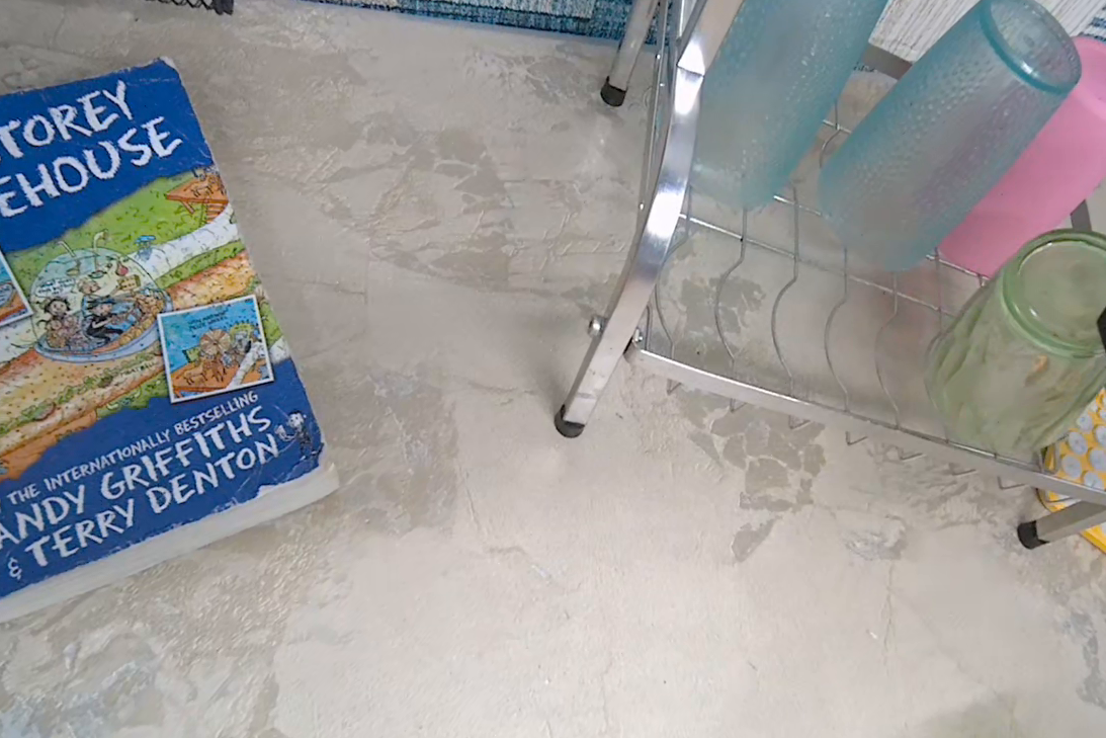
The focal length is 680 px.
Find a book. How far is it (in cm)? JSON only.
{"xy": [82, 345], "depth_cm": 26.7}
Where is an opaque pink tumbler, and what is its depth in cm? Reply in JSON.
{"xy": [1100, 117], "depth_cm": 33.9}
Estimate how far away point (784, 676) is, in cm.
35.0
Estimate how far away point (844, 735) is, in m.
0.350
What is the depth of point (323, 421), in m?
0.315
